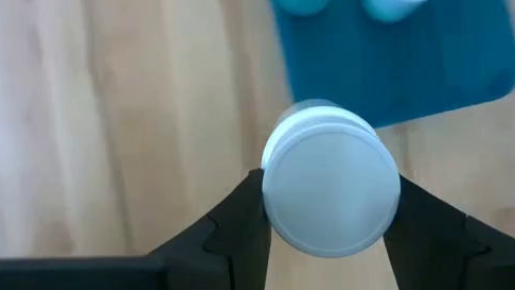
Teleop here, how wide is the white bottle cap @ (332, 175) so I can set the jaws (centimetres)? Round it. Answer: ~3 cm.
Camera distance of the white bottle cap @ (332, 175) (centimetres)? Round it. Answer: ~9 cm.
